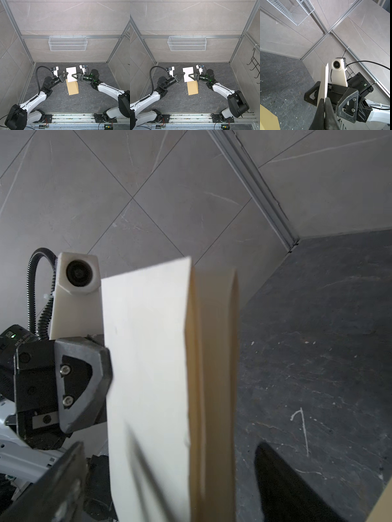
- How far from the camera would you say the spot at pixel 290,416 is? Report lengths in inches.
- 14.8 inches
- How far from the camera would you say the spot at pixel 367,386 is? Report lengths in inches.
- 13.1 inches
- How far from the camera would you say the spot at pixel 136,170 is? Report lengths in inches.
- 23.4 inches
- How far from the camera would you say the spot at pixel 258,235 is? Report lengths in inches.
- 29.3 inches
- How far from the camera would you say the spot at pixel 280,450 is? Report lengths in inches.
- 13.9 inches
- How far from the camera would you say the spot at pixel 286,466 is? Report lengths in inches.
- 3.1 inches
